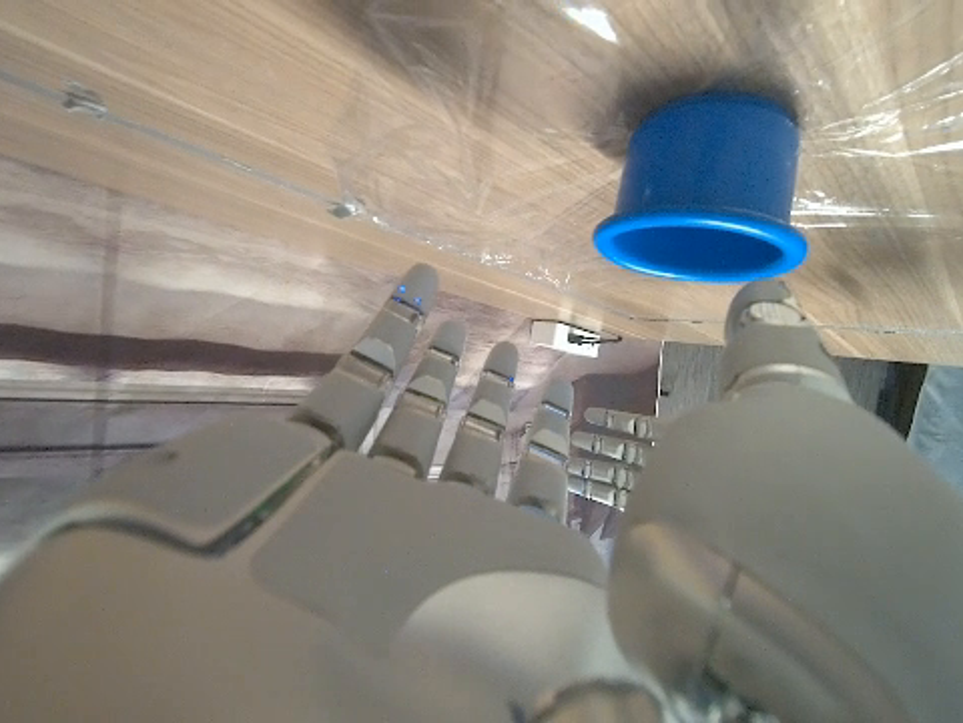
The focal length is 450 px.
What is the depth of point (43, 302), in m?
0.464
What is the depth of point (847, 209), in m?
0.226
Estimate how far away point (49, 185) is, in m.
0.461
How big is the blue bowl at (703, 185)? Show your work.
Real span: about 7.4 cm
Opposite edges: (701, 93), (701, 282)
Span in pixels = 282 - 93 = 189 px
